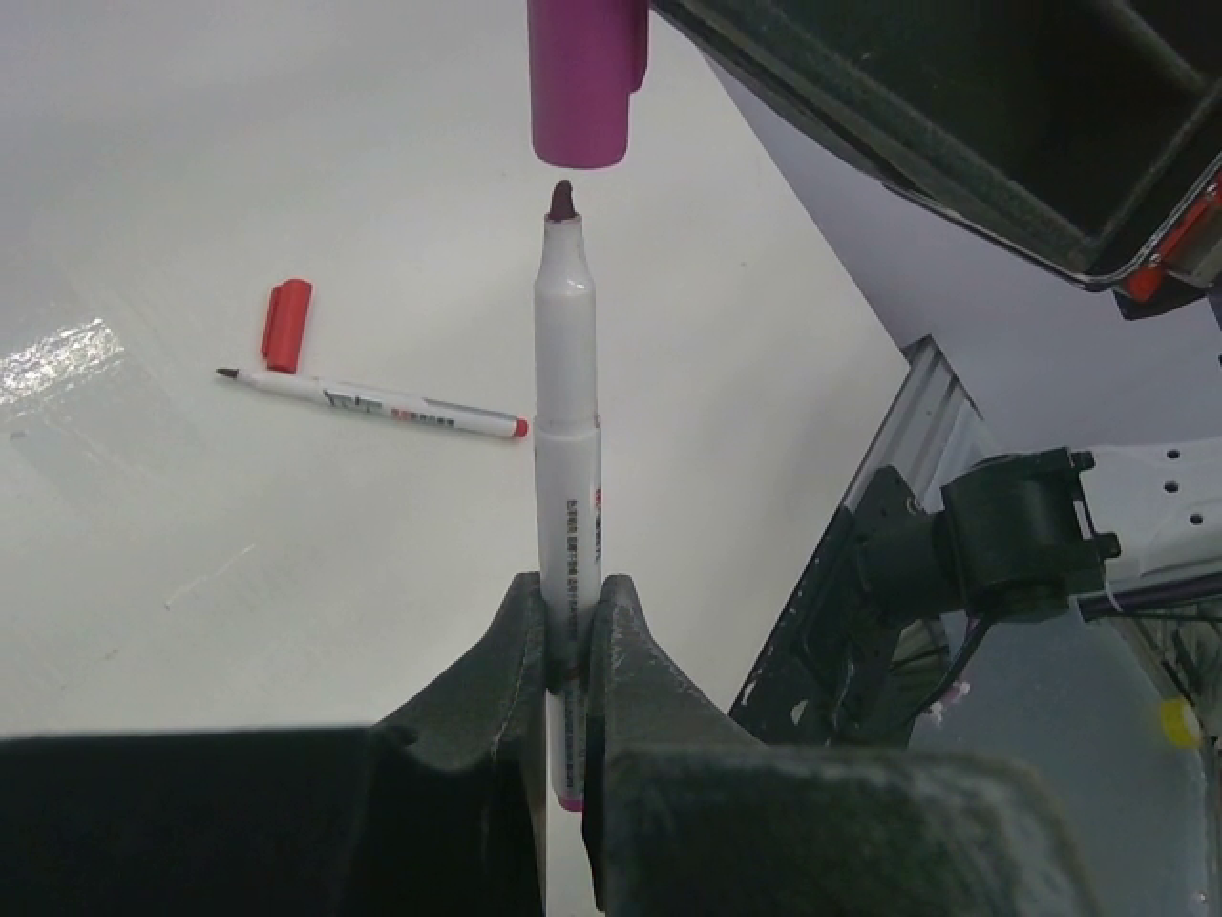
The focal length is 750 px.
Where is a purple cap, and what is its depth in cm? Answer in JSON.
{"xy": [587, 42], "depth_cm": 7.9}
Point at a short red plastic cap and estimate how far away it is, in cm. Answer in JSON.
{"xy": [291, 297], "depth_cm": 30.2}
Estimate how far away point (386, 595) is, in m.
0.296
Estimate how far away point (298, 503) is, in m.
0.285
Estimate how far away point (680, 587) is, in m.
0.400
